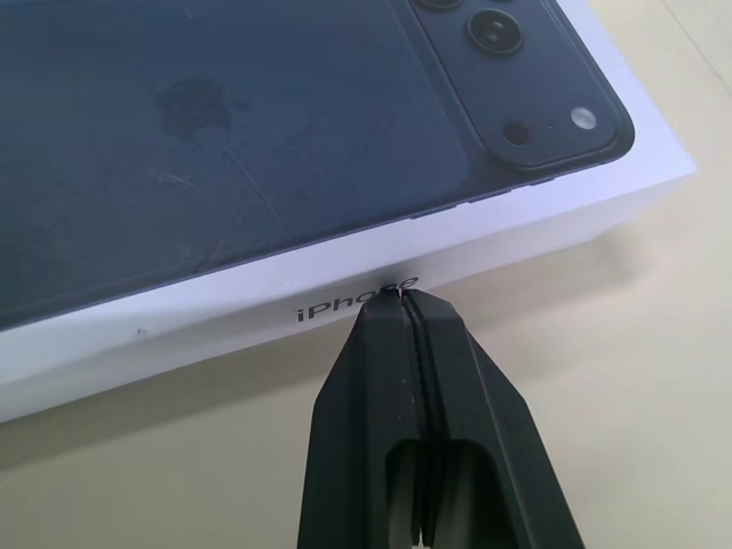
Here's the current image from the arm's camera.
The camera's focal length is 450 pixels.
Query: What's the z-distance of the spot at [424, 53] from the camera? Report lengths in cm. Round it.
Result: Estimated at 11 centimetres.
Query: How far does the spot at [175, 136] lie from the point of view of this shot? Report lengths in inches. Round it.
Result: Looks like 4 inches.
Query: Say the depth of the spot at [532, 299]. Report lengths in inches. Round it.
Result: That's 5 inches.
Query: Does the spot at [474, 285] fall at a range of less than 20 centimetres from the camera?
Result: yep
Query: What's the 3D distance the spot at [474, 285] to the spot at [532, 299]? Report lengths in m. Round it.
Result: 0.02 metres
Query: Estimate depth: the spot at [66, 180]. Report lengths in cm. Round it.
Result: It's about 8 centimetres away.
